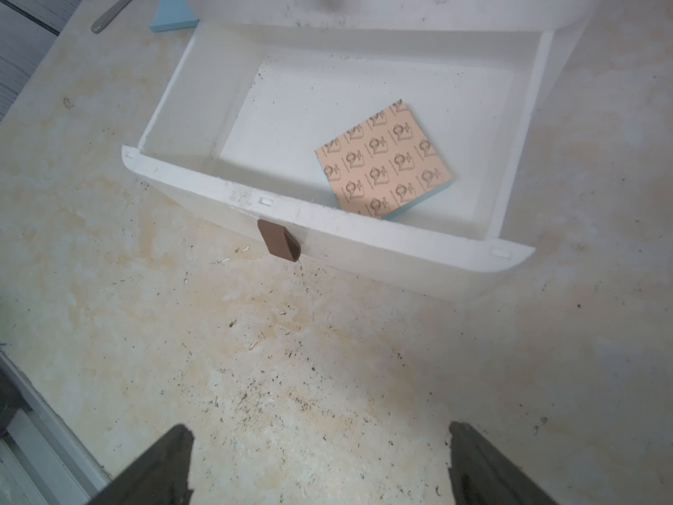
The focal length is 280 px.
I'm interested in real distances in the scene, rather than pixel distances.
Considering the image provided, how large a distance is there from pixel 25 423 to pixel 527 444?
41.5cm

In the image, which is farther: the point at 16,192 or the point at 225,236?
the point at 16,192

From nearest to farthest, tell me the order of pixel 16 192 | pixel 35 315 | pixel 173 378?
pixel 173 378 → pixel 35 315 → pixel 16 192

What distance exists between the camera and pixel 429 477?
173 millimetres

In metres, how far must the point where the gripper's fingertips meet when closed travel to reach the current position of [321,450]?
0.121

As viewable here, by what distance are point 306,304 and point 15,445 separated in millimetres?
306

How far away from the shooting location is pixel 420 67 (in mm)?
245

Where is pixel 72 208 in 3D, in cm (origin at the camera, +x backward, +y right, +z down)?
(-31.2, -30.5, -4.7)

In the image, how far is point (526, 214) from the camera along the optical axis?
7.96 inches

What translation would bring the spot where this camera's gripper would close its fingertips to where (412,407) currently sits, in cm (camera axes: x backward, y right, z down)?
(-9.2, 5.3, 4.1)

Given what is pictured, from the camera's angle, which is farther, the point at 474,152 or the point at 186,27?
the point at 186,27

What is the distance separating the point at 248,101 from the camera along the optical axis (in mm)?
281

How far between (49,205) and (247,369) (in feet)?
1.061

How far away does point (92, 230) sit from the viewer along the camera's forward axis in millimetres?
295

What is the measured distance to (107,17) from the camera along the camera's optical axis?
1.277ft

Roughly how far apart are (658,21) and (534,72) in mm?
161

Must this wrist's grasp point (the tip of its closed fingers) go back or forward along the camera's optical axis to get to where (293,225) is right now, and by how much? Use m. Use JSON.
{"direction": "forward", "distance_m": 0.069}

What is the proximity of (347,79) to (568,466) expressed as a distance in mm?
299

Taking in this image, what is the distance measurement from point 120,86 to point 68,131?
0.087 meters

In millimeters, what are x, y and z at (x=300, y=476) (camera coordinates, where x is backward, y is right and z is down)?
(-187, -25, 143)

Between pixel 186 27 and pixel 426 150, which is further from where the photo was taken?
pixel 186 27

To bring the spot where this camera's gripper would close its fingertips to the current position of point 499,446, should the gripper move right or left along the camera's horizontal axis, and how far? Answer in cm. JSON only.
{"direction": "right", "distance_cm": 10.1}

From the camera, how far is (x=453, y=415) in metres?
0.179

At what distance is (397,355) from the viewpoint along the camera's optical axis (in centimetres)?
19.5

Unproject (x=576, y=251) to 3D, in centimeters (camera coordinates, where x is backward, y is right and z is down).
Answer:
(-18.9, 15.3, -0.1)

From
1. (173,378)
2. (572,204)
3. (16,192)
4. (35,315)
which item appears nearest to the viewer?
(572,204)

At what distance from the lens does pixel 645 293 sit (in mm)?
176
